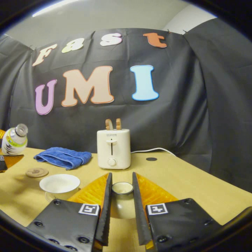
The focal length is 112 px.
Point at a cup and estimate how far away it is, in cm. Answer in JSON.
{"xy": [122, 199], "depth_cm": 9.8}
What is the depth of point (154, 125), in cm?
64.9
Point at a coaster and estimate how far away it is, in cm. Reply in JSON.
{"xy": [37, 172], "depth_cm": 28.8}
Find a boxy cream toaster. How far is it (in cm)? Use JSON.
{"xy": [113, 148], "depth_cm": 40.1}
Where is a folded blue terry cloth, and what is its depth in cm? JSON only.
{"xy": [63, 157], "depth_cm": 42.5}
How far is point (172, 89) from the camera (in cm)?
61.7
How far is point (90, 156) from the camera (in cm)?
54.6
